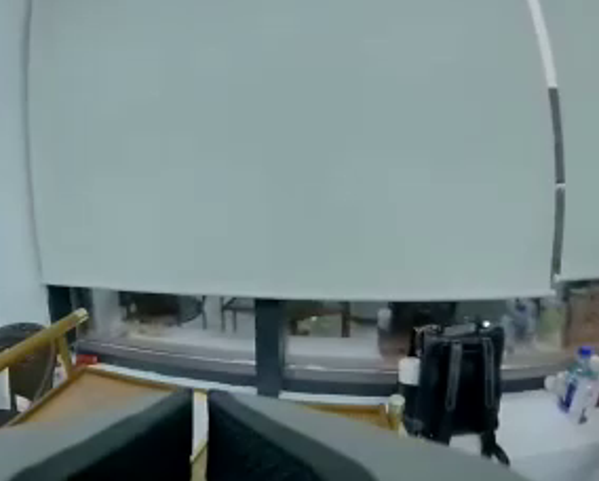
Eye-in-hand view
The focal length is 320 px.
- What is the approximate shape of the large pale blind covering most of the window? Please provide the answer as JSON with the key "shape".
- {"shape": "rectangle"}
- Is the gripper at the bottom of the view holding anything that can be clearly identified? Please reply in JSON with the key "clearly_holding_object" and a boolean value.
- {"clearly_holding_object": false}
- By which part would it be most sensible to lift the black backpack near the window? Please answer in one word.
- Straps
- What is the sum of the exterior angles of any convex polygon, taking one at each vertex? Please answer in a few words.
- 360 degrees
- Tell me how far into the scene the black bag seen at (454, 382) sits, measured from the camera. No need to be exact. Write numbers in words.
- Seven hundred eighty-nine millimetres.
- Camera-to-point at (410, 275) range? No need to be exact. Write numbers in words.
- Eight hundred eighty-seven millimetres.
